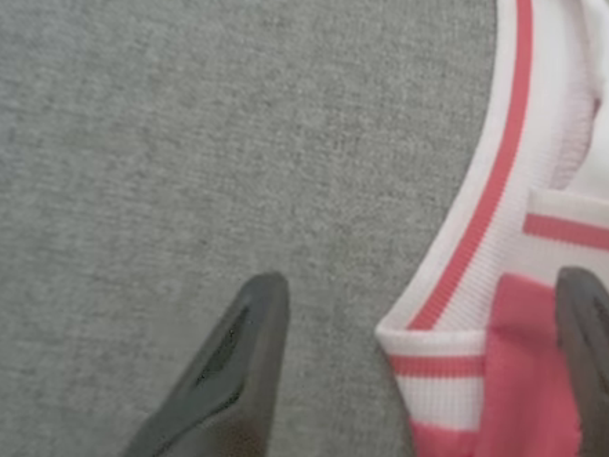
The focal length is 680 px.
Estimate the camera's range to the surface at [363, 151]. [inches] 5.0 inches
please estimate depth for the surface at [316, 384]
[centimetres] 11.6 centimetres
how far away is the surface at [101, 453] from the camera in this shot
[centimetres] 11.2 centimetres
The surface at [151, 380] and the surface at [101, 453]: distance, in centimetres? 1.3 centimetres
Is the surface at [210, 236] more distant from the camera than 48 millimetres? yes
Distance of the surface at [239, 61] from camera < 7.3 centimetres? no
